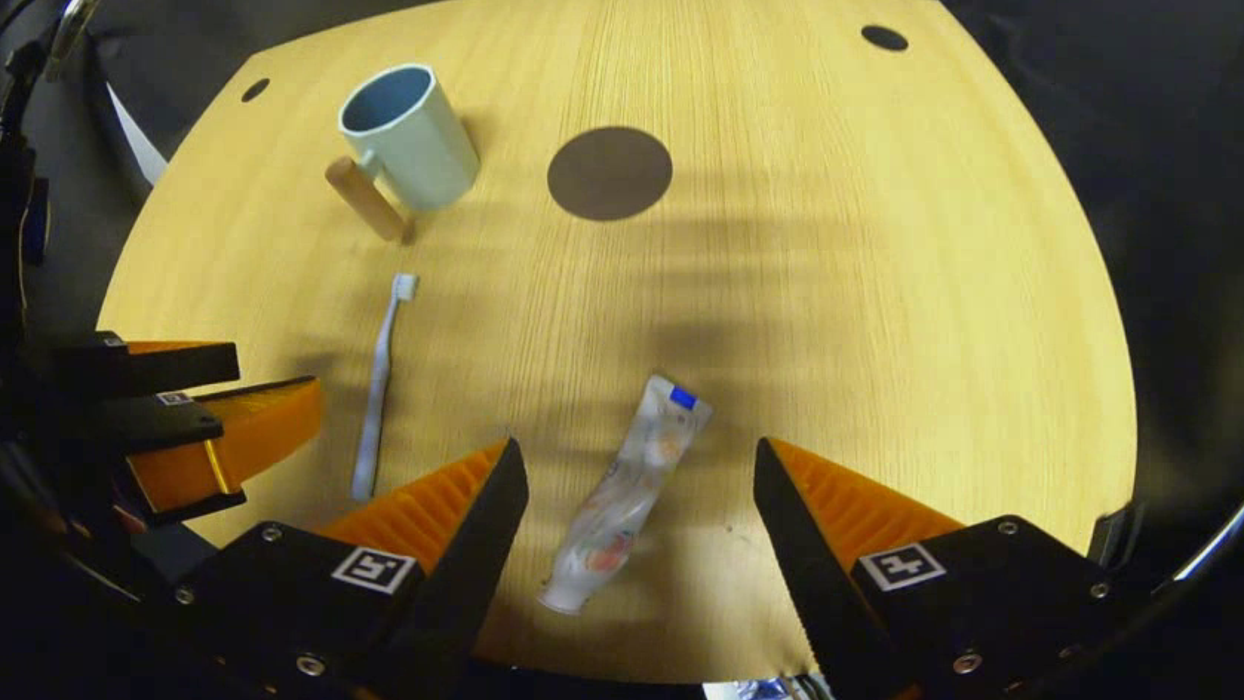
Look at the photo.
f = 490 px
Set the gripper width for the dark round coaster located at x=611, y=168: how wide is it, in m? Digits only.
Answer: 0.078
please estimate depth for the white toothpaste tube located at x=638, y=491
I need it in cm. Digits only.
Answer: 18.8
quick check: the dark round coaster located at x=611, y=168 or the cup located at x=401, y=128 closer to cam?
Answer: cup
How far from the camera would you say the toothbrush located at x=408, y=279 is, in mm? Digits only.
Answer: 273
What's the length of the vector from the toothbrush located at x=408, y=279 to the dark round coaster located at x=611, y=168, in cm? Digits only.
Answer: 14.8
